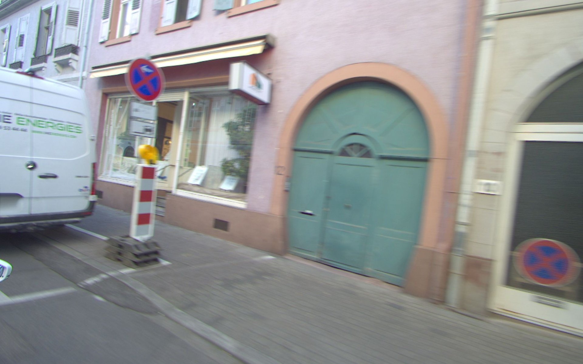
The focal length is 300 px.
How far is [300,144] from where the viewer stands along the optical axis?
5933 millimetres

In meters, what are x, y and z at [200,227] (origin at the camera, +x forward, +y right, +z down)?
(6.94, -2.14, 0.82)

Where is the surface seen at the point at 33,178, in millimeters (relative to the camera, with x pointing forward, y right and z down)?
(4513, -3899, -167)

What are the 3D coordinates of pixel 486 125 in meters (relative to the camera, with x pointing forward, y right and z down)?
(4.21, 2.72, -0.87)

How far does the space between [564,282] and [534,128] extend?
1.98 m

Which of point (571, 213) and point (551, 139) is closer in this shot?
point (551, 139)

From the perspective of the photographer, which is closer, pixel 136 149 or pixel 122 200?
pixel 122 200

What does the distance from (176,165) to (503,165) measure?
821cm

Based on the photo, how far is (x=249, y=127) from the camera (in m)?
7.06

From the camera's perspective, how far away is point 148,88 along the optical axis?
4.42 meters

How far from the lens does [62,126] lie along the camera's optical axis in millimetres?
4805

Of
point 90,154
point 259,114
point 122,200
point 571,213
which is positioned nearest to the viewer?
point 90,154

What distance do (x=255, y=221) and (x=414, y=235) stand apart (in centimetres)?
299

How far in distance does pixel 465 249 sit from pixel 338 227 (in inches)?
81.1

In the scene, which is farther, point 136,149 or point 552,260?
point 136,149

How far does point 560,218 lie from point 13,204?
16.7m

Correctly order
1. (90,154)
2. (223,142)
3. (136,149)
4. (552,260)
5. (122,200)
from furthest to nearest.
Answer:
1. (136,149)
2. (122,200)
3. (223,142)
4. (90,154)
5. (552,260)

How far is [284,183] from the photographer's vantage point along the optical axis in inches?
231

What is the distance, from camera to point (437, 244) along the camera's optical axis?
4.41 meters

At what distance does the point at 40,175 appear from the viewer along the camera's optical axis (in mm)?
4567

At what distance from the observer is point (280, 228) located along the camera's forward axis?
5796 millimetres

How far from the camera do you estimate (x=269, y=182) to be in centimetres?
606

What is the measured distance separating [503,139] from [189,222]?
6.33 meters
